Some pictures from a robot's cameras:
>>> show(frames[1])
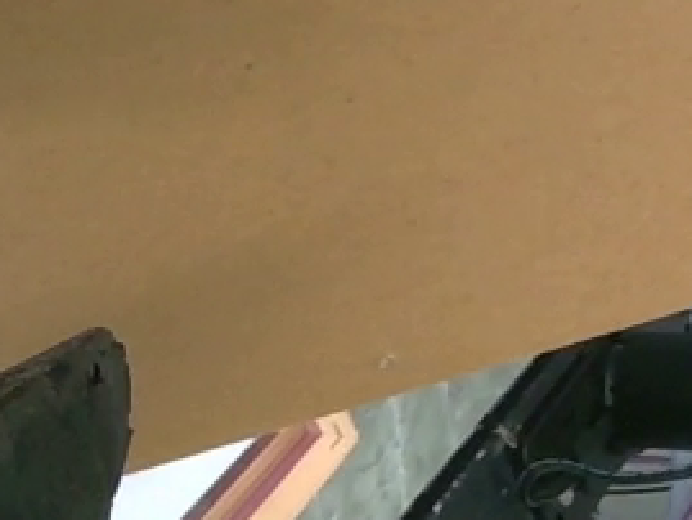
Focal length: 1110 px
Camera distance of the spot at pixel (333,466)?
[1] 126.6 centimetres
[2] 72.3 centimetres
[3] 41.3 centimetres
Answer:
3
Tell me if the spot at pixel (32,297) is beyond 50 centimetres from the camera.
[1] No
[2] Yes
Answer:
1
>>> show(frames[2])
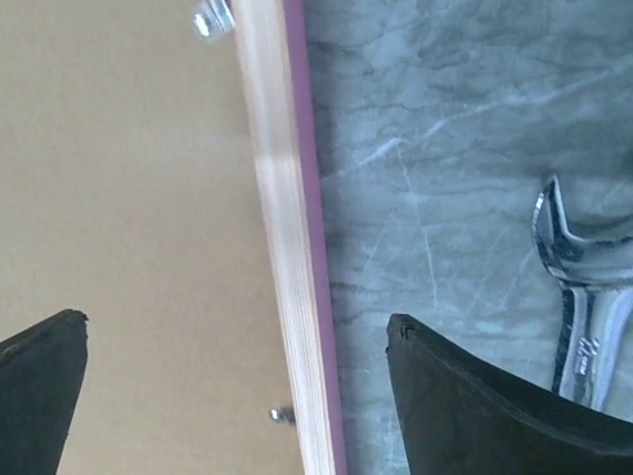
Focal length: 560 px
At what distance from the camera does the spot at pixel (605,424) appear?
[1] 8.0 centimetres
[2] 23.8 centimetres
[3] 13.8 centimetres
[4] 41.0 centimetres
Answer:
1
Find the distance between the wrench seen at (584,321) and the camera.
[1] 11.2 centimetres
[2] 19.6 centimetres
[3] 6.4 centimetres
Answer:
2
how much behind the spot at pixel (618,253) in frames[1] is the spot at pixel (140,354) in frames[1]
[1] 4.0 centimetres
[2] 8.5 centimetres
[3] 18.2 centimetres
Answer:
1
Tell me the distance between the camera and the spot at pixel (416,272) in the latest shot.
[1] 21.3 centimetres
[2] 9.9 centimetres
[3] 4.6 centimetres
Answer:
1
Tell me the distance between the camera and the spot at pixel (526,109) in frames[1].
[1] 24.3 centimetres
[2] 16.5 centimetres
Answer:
1
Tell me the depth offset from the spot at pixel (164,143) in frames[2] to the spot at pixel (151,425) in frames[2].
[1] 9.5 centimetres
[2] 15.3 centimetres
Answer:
1
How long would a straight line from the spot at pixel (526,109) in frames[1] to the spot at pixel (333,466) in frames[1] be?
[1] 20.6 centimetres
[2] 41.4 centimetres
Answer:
1
